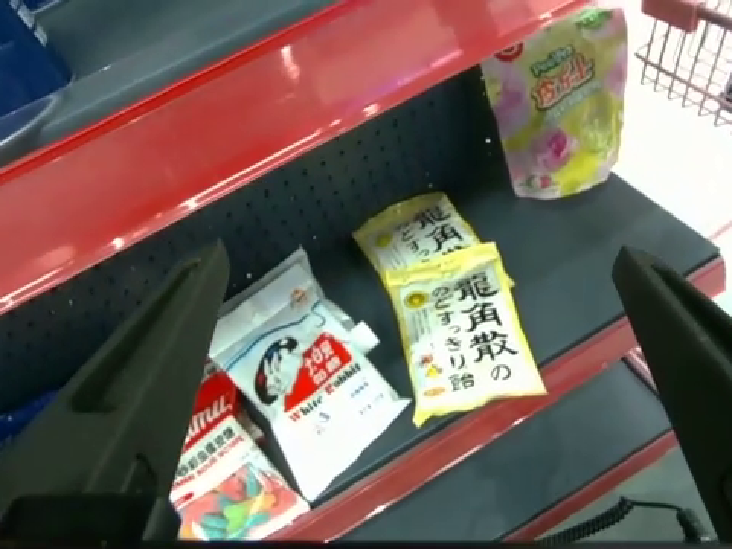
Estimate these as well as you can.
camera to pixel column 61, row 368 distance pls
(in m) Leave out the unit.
0.614
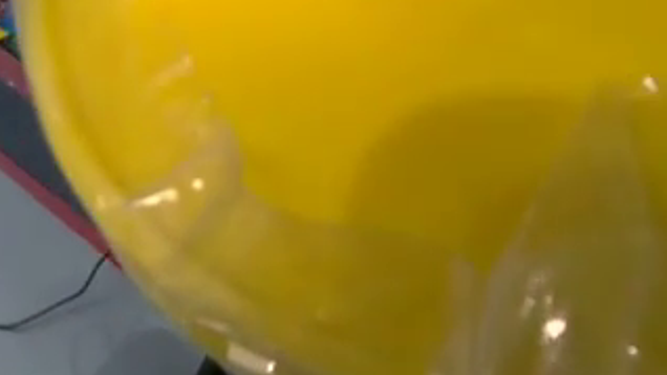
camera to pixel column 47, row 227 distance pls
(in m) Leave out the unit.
1.351
